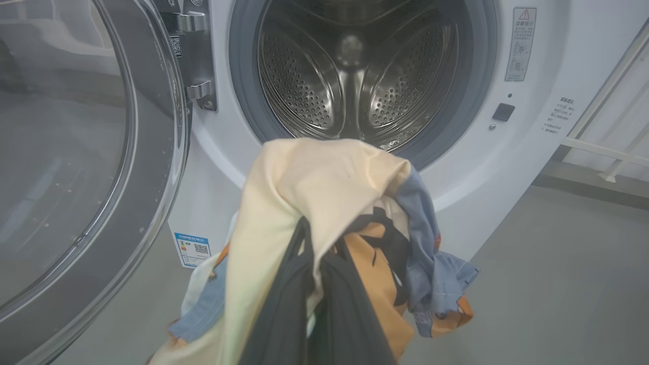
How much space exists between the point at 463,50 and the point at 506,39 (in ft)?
0.147

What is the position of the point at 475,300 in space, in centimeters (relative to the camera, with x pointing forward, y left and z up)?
(60.3, -37.7, -30.0)

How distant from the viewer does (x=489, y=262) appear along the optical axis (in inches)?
28.21

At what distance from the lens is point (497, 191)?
0.372 meters

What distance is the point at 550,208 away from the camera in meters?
1.038

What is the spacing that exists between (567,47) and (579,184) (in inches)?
53.89

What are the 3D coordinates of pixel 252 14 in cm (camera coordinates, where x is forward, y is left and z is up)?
(27.1, 7.7, 18.0)

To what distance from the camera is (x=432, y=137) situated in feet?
1.170

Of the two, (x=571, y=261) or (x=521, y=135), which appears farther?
(x=571, y=261)

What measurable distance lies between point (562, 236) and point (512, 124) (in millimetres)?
879

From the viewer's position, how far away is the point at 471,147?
352 millimetres

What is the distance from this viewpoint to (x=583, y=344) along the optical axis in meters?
0.545

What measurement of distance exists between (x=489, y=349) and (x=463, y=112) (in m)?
0.512

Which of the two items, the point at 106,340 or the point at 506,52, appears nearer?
the point at 506,52

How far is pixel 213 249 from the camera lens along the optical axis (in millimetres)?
484

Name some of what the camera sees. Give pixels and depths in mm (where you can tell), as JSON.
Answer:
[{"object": "washing machine door", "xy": [152, 167]}, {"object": "steel drum", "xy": [350, 75]}, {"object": "clothes", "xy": [325, 177]}, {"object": "grey gasket", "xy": [243, 75], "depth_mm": 311}]

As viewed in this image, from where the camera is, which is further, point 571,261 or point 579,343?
point 571,261

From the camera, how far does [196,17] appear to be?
0.260m
